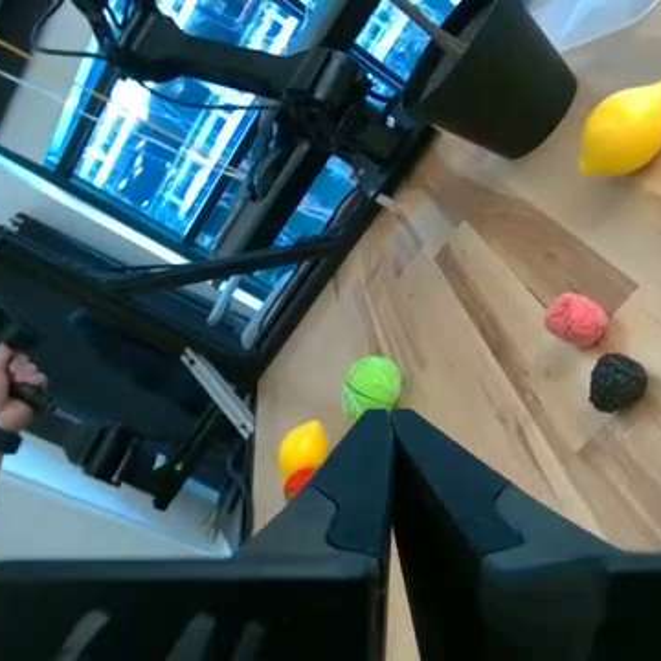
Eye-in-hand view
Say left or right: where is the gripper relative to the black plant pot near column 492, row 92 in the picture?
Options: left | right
left
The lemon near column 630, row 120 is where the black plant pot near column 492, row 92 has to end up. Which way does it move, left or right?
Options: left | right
right
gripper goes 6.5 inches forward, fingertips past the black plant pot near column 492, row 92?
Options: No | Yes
No
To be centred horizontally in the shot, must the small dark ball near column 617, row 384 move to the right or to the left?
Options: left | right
left
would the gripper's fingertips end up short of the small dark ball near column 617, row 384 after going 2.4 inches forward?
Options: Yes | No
Yes
